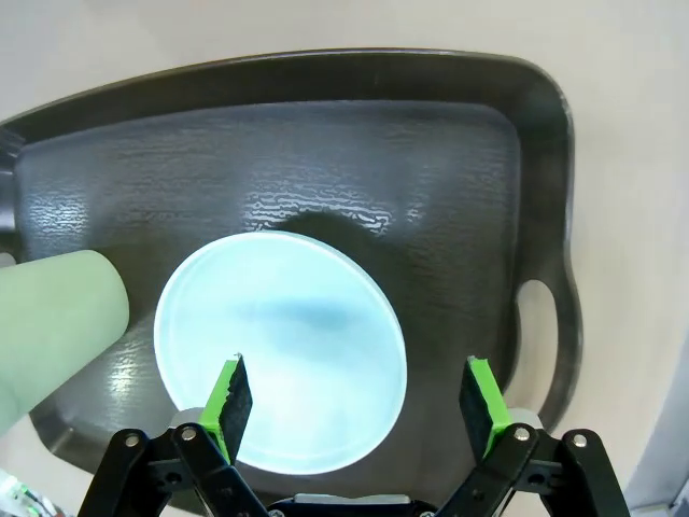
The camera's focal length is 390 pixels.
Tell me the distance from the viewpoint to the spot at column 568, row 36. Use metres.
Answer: 0.156 meters
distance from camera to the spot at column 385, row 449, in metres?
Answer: 0.222 meters
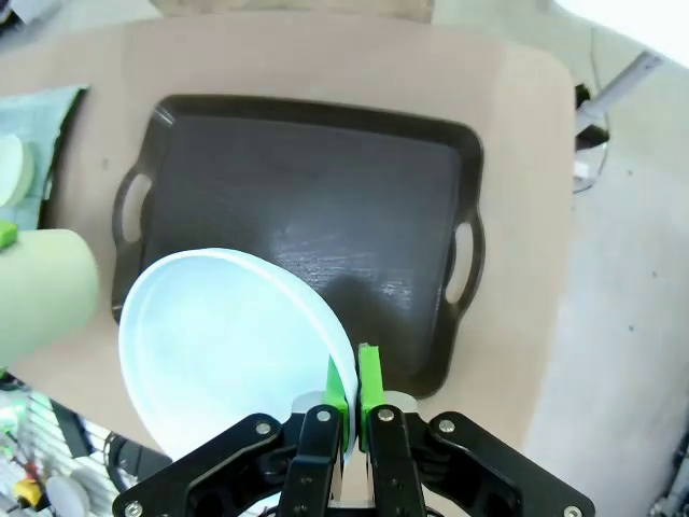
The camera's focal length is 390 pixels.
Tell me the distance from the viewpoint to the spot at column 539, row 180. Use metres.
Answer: 0.394 meters
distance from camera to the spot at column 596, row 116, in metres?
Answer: 0.829 meters
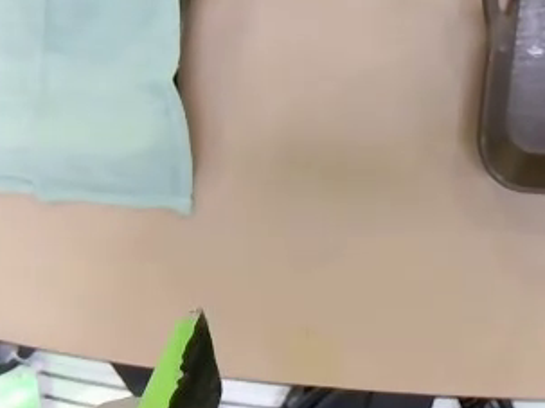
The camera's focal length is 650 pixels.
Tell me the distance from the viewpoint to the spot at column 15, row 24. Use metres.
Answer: 0.393 meters
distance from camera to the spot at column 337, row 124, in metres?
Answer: 0.391 meters
